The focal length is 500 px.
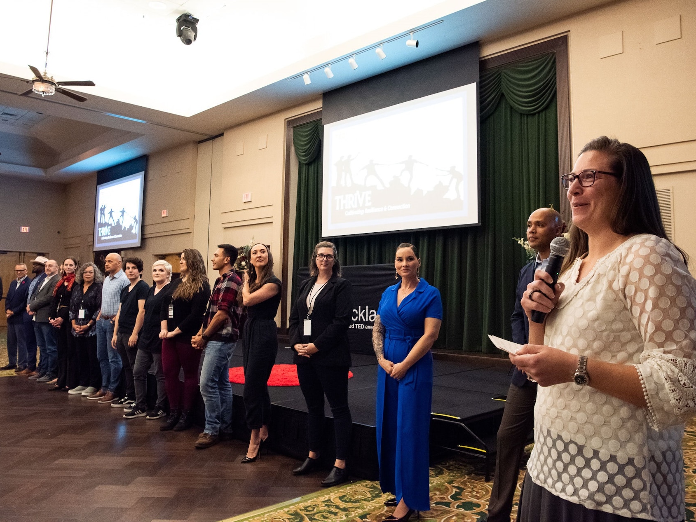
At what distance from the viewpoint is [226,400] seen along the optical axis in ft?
13.3

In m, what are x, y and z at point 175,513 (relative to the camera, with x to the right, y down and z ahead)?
(-0.89, 1.31, 2.62)

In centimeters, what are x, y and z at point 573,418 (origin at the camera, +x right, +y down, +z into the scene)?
(46, 32, 101)

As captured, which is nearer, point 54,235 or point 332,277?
point 332,277

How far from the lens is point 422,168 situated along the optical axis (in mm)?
6867

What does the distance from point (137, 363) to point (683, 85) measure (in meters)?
5.93

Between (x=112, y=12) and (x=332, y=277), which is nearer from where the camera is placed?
(x=332, y=277)

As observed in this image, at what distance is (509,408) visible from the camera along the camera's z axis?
234cm

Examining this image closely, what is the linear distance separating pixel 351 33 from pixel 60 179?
1245cm

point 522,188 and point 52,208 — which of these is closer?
point 522,188

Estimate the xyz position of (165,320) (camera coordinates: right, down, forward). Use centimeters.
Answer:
(-152, 50, 423)

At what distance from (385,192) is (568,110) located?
2.64 metres

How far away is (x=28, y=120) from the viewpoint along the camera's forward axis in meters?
12.7

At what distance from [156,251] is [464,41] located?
8.73 m

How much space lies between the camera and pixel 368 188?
7.57 metres

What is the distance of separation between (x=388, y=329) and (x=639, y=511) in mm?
1797

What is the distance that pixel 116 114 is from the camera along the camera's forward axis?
977 centimetres

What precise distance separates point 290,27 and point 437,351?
5.42 m

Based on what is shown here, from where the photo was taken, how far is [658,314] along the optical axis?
0.89 meters

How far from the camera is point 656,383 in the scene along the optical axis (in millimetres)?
882

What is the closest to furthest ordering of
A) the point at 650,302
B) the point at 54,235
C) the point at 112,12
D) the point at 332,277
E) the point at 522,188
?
the point at 650,302 → the point at 332,277 → the point at 522,188 → the point at 112,12 → the point at 54,235

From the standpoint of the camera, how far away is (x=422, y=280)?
2.70m

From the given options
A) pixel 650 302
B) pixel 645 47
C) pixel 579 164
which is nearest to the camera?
pixel 650 302
